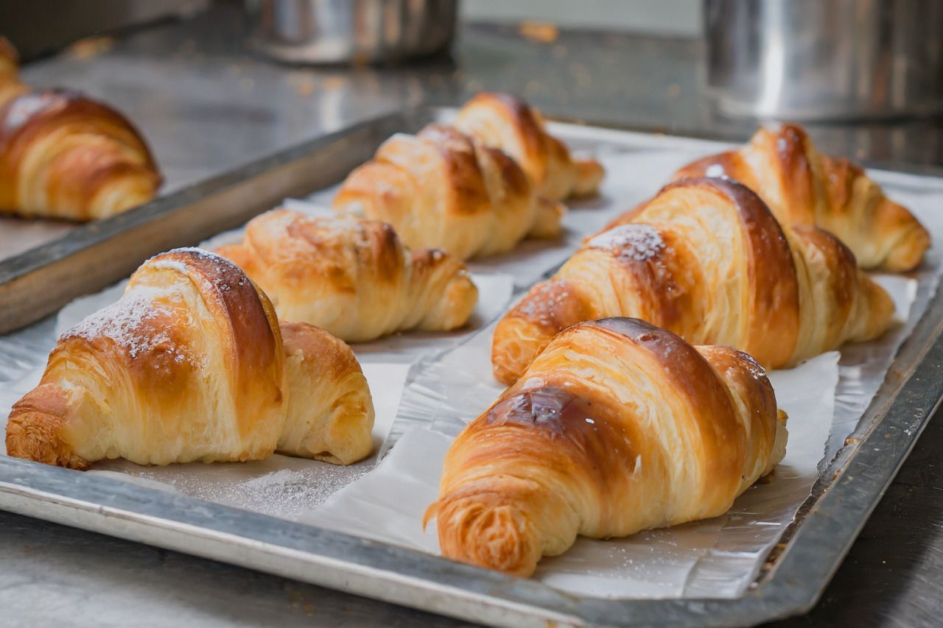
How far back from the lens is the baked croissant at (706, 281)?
That's 66.2 centimeters.

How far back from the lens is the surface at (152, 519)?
That's 51.9 centimeters.

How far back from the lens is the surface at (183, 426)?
That's 58.6 centimeters.

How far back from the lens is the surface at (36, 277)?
That's 69.3 centimeters.

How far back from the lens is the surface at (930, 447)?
That's 61.6 centimeters.

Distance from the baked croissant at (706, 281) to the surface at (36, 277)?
Best guess: 24.9 centimeters.

